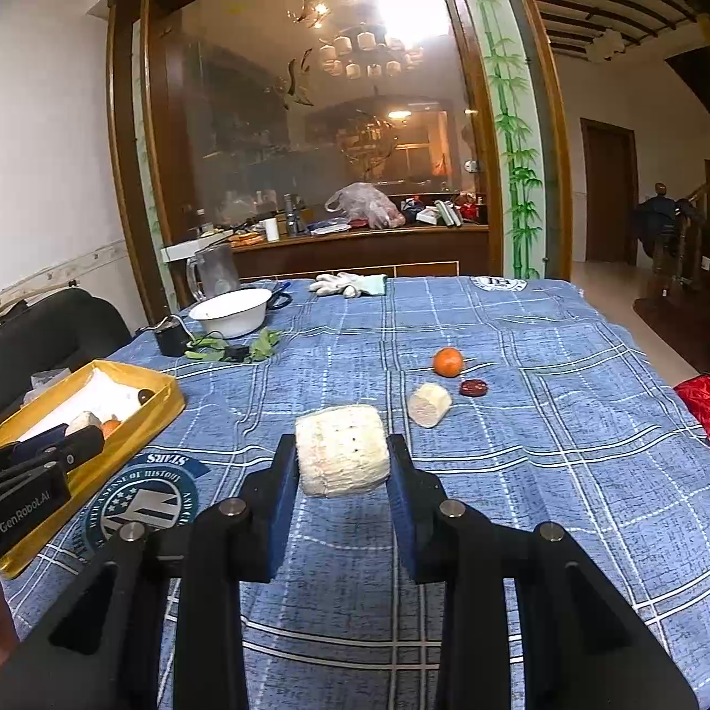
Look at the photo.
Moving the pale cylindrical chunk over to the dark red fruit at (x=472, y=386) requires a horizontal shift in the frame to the right.
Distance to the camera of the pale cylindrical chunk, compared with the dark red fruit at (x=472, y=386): closer.
